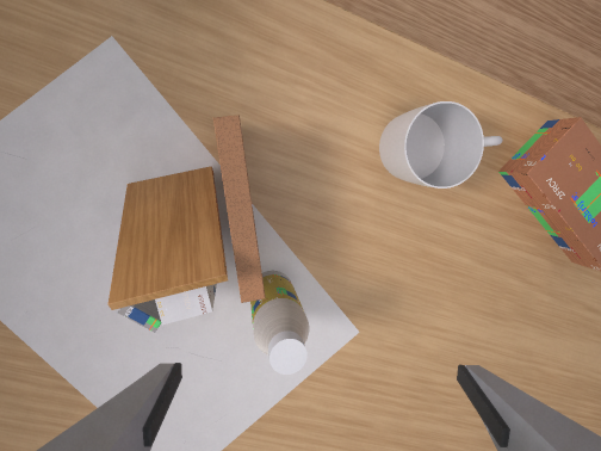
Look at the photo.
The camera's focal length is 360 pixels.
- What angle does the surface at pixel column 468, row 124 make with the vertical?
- 1 deg
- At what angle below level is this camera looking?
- 75 deg
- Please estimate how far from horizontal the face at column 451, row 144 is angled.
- 86 deg
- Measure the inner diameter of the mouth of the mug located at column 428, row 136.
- 8 centimeters
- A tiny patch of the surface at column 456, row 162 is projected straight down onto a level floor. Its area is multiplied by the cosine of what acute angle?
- 88 deg
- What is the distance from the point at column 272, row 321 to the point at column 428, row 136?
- 27 centimeters
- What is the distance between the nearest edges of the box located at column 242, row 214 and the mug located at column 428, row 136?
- 15 centimeters
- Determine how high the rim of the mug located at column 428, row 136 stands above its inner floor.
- 6 centimeters
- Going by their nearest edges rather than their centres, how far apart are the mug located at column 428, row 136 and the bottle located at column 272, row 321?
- 17 centimeters
